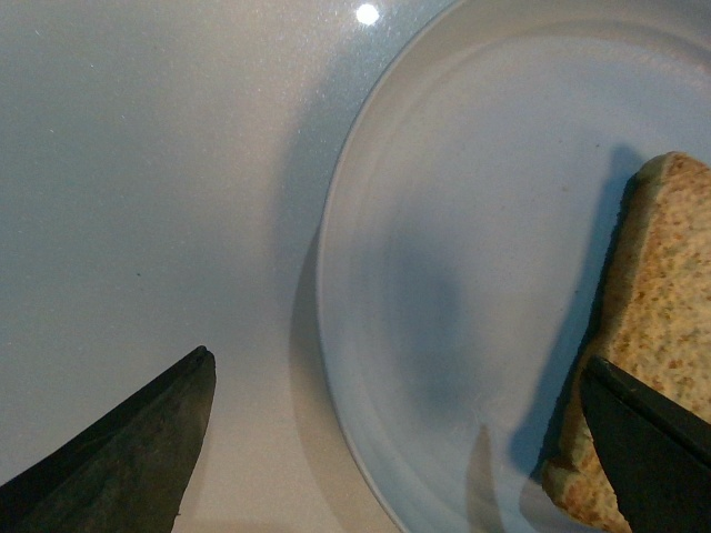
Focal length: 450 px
Q1. Point (216, 68) — depth? Roughly is fine.
A1. 137 mm.

Q2. Which sits in front relative to the camera, point (36, 82) or point (597, 383)?
A2. Point (597, 383).

Q3. At what distance from the camera does point (283, 396) appear? Roughly is fine.
A3. 133 mm.

Q4. What's the range from the camera to point (284, 70)? Roughly is fine.
A4. 139 mm.

Q5. For this image, determine the depth of point (92, 39). Roughly is fine.
A5. 133 mm.

